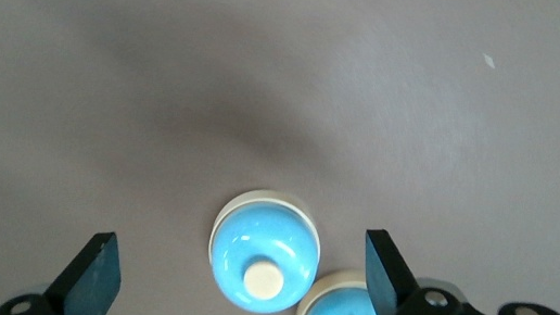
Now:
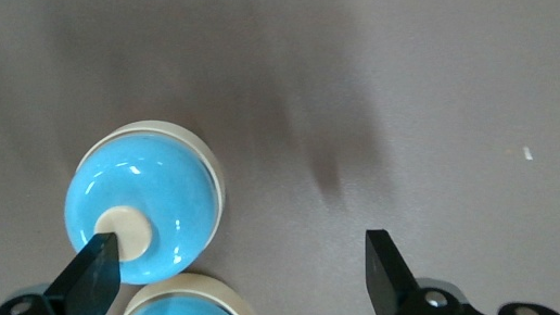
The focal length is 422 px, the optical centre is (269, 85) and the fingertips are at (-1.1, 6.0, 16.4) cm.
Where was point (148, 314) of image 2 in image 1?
out of view
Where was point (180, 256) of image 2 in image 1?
[307, 271]
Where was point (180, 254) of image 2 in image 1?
[306, 270]
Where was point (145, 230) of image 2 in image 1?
[276, 269]
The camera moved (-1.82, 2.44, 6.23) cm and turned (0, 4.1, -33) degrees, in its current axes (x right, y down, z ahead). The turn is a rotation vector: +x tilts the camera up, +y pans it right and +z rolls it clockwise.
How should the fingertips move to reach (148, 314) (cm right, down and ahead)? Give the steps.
Same point in image 1: out of view, so can't triangulate
Depth ~ 16.9 cm
Right of the camera = (x - centre x) * depth / focal length = (148 - 269) * 16.9 / 422 = -4.8 cm
Down from the camera = (y - centre y) * depth / focal length = (314 - 85) * 16.9 / 422 = 9.2 cm
Offset = (right, down, depth) - fingertips = (-4.8, 9.2, 16.9) - (-1.1, 6.0, 16.4) = (-3.7, 3.2, 0.5) cm
Between the fingers? no
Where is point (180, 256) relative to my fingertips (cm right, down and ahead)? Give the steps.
Same point in image 1: (307, 271)
Lens distortion: small
Corrected for the turn = (307, 271) rotated by (0, -4.1, 33) degrees = (171, 254)
Shift in x = 171 - 180 = -9 px, too small to triangulate
Depth ~ 15.5 cm
Right of the camera = (x - centre x) * depth / focal length = (180 - 269) * 15.5 / 422 = -3.3 cm
Down from the camera = (y - centre y) * depth / focal length = (256 - 85) * 15.5 / 422 = 6.3 cm
Offset = (right, down, depth) - fingertips = (-3.3, 6.3, 15.5) - (-1.1, 6.0, 16.4) = (-2.2, 0.3, -0.9) cm
Between the fingers? maybe
